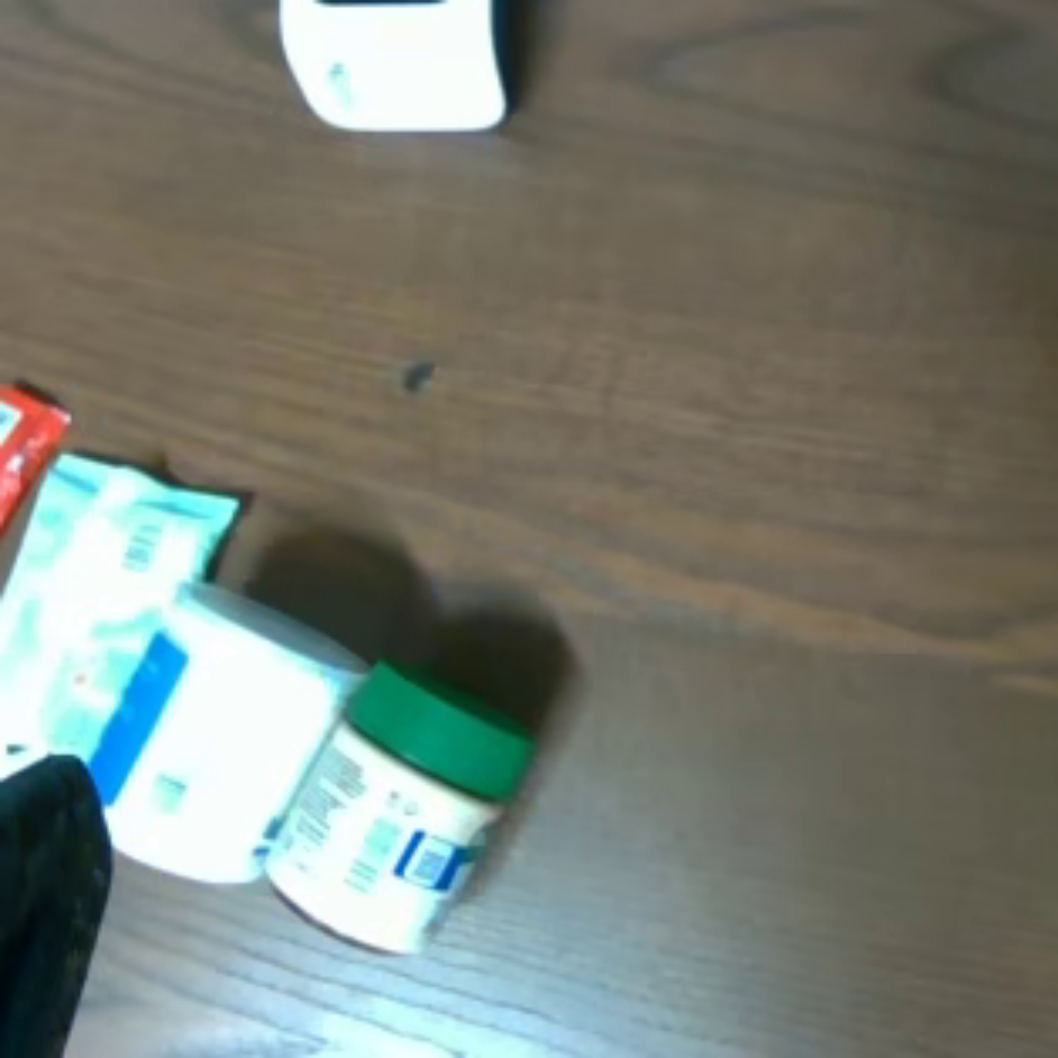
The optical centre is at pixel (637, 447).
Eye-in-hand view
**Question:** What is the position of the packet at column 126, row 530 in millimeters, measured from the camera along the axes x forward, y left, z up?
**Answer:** (443, 207, -34)

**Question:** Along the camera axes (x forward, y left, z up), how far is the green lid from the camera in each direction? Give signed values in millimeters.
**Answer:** (376, 70, -96)

